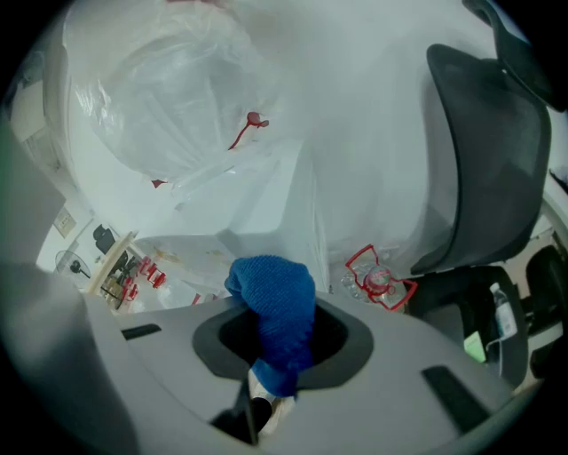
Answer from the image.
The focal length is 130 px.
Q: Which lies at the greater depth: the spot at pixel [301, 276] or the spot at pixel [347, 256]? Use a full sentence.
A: In this photo, of the spot at pixel [301, 276] and the spot at pixel [347, 256], the more distant one is the spot at pixel [347, 256].
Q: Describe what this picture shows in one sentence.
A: A wide-angle wrist-camera view shows a gripper holding a bunched blue cloth by a white table with clear plastic bags with red ties or handles on it, and dark office chairs off to the right.
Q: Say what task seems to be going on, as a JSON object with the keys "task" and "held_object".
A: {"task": "picking up or moving a cloth, possibly to pack it in a bag", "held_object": "blue cloth"}
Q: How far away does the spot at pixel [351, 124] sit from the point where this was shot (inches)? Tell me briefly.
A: The spot at pixel [351, 124] sits 8.4 inches from the camera.
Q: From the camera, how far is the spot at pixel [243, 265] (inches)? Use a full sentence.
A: In camera coordinates, the spot at pixel [243, 265] has a depth of 3.2 inches.
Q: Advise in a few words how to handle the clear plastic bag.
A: Pinch gently; avoid snagging or tearing it.
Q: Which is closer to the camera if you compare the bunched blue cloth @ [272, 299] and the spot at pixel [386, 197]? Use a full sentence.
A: Checking the bunched blue cloth @ [272, 299] against the spot at pixel [386, 197], the one with less depth is the bunched blue cloth @ [272, 299].
